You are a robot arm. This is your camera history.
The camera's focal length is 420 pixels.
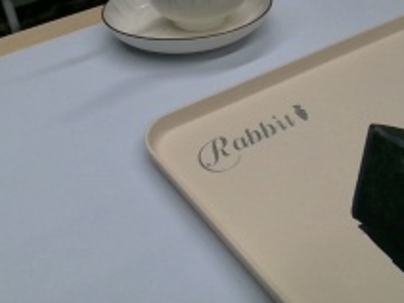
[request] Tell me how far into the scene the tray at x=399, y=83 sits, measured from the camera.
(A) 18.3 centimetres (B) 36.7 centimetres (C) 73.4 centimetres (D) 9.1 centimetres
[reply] B
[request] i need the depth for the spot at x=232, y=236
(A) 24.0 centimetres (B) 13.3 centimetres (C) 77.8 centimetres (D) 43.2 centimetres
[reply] A
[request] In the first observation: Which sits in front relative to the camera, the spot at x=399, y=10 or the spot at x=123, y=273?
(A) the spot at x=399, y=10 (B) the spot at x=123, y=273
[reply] B
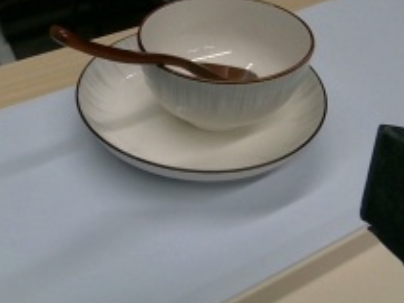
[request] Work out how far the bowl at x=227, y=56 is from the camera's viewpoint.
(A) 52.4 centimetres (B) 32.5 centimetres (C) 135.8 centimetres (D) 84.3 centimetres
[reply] B
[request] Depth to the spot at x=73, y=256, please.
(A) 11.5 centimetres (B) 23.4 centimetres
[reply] B
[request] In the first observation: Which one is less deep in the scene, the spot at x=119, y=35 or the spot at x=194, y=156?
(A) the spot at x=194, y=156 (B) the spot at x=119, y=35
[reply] A
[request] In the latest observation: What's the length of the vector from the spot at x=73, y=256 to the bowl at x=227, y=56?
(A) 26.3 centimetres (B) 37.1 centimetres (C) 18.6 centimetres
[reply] C
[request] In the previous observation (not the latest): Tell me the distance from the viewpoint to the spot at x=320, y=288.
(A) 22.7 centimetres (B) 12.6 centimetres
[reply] A
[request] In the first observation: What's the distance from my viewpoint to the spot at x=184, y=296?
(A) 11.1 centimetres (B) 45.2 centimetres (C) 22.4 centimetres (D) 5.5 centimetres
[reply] C
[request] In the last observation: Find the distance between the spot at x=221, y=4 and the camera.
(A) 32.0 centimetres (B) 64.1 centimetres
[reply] A
